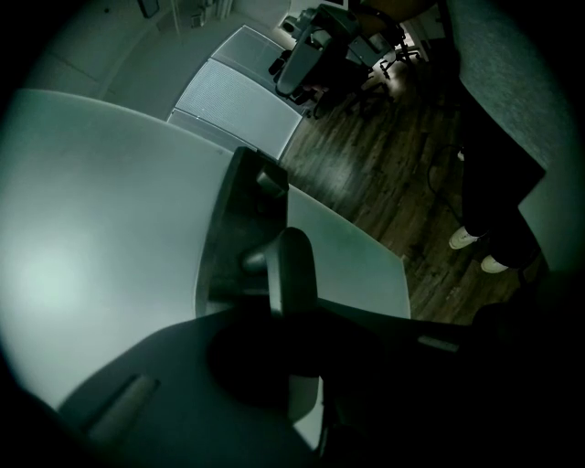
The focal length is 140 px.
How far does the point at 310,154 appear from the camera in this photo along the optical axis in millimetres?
1792

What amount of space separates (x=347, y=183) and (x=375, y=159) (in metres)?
0.325

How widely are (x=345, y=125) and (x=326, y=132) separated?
1.032 feet

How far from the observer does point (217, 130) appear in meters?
1.821

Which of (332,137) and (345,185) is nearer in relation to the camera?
(345,185)

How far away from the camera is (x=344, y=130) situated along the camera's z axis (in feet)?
4.515

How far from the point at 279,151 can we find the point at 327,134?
1212 mm

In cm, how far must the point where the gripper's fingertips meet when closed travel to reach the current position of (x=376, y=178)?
119.8

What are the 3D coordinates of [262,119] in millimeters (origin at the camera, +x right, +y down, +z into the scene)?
(-535, -2035, 2053)

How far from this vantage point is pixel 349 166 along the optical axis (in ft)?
3.997

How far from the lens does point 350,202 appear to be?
1.131 metres

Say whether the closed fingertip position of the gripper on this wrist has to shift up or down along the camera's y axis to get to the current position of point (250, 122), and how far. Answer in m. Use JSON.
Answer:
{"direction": "up", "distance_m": 1.990}

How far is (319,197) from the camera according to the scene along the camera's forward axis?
57.02 inches

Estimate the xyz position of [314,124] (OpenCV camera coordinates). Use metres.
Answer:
(0.364, -1.738, 1.891)

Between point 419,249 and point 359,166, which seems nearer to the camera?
point 419,249

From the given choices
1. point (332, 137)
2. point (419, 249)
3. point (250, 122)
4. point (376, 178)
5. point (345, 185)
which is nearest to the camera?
point (419, 249)

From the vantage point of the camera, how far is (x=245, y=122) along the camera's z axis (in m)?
1.959

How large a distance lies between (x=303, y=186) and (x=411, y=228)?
51.23 inches

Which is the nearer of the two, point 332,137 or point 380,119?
point 380,119

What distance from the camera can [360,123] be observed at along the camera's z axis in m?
1.196

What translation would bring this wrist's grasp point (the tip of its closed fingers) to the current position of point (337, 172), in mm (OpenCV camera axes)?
(461, -670, 1213)

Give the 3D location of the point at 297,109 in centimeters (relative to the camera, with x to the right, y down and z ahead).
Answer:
(9.7, -233.5, 210.8)

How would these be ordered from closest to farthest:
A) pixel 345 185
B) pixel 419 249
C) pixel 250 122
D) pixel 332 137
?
pixel 419 249
pixel 345 185
pixel 332 137
pixel 250 122

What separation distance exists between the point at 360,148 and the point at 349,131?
371mm

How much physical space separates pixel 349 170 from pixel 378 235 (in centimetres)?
70.1

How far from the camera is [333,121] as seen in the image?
156.5cm
